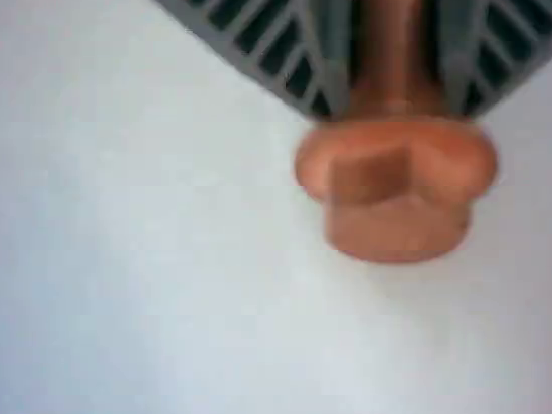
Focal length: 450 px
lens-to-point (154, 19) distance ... 5 inches
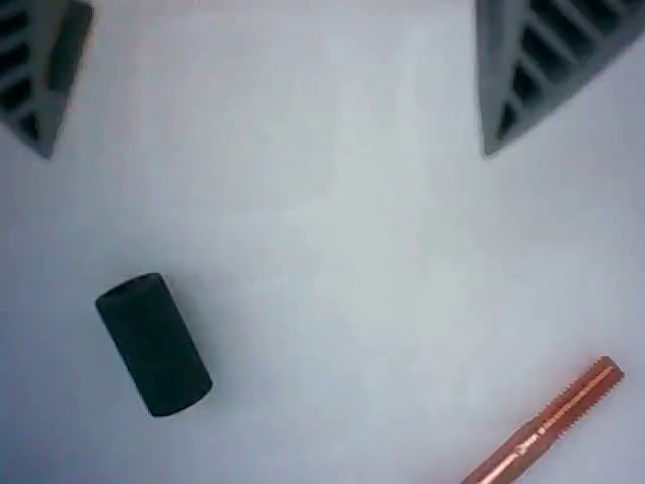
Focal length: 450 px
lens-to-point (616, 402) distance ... 9 inches
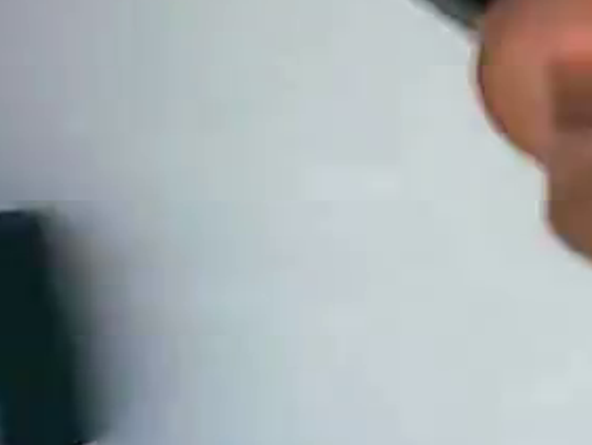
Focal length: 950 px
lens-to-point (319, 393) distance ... 12 inches
